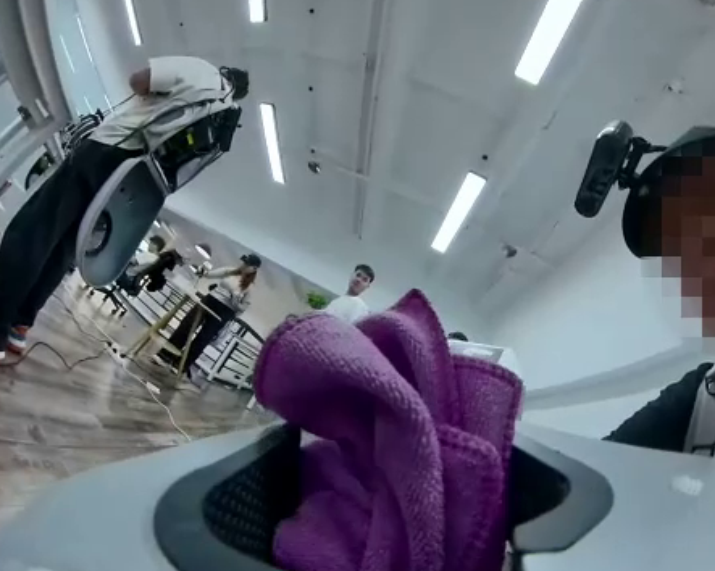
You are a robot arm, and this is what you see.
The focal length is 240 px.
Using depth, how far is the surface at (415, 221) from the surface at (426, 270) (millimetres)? Roughly 970 mm
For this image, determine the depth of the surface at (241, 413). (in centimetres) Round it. Roughly 233 cm
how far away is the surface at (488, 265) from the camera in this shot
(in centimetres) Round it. Roughly 323 cm
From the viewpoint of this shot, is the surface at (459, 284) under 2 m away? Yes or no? No
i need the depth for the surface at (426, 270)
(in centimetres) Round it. Roughly 415 cm
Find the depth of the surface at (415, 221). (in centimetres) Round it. Roughly 357 cm
